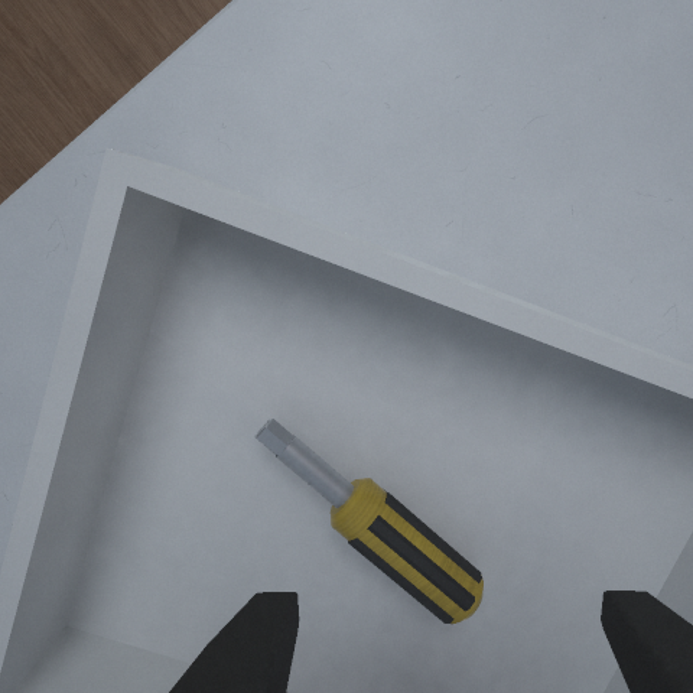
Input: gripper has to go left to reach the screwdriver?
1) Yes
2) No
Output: 1
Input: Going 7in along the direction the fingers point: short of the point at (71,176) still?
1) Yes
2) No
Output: 2
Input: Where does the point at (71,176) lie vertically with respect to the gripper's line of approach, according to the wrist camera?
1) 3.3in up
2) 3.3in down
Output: 1
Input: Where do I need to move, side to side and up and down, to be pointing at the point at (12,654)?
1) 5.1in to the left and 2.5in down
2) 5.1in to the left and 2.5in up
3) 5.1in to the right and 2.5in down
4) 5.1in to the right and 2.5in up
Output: 1
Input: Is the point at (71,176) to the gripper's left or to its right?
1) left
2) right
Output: 1
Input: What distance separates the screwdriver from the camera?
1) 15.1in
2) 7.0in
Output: 2
